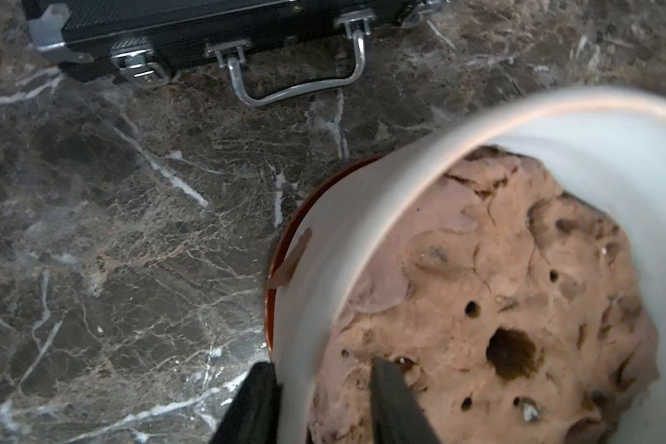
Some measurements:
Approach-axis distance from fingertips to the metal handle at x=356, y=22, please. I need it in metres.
0.209 metres

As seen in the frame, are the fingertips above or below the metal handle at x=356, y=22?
Below

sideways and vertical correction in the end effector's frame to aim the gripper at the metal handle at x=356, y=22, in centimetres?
Right 2.4 centimetres, up 8.3 centimetres

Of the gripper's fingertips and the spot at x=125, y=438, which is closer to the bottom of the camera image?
The spot at x=125, y=438

